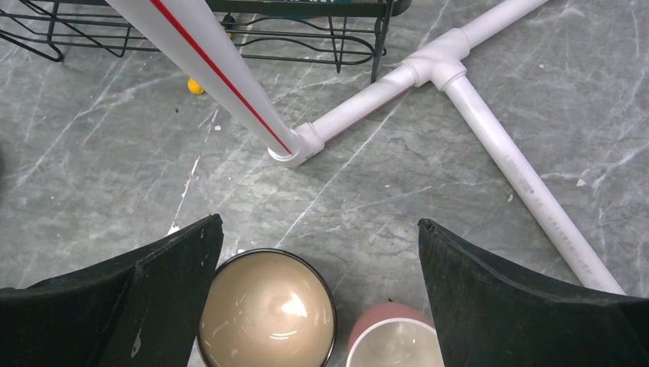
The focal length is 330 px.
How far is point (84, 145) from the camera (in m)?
0.387
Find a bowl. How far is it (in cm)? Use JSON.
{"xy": [266, 328], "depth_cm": 33.4}
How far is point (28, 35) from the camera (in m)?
0.413
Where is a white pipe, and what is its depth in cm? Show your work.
Location: (571, 244)
Endpoints: (522, 199), (543, 184)
Apparent size = sqrt((543 - 522)^2 + (199 - 184)^2) = 26 px
True size: about 2.5 cm
Distance from the camera = focal length * true size / apparent size = 330 * 2.5 / 26 = 31.7 cm
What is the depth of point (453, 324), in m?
0.104
